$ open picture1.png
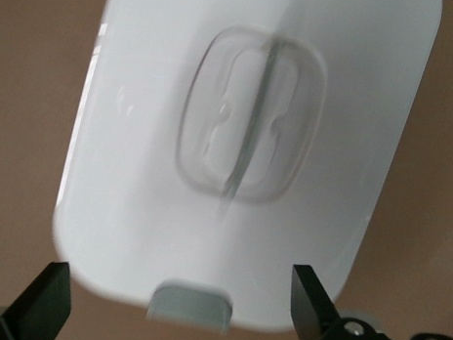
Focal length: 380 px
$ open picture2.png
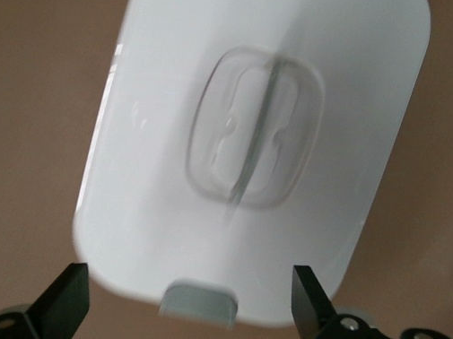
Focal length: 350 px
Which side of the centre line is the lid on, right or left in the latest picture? left
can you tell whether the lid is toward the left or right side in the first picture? left
